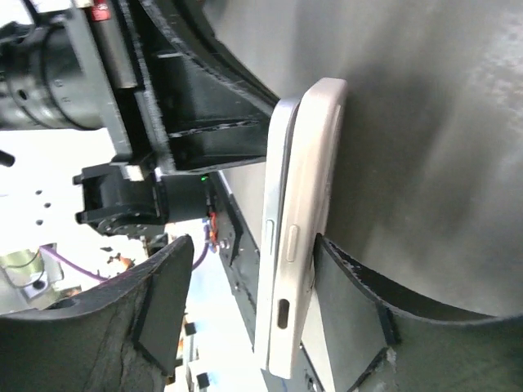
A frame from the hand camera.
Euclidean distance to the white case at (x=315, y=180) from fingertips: 5 cm
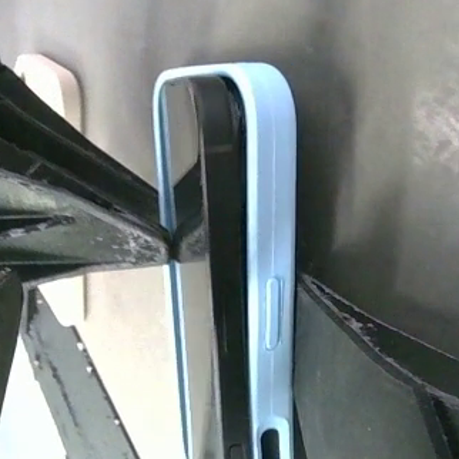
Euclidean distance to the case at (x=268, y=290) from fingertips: 3 cm
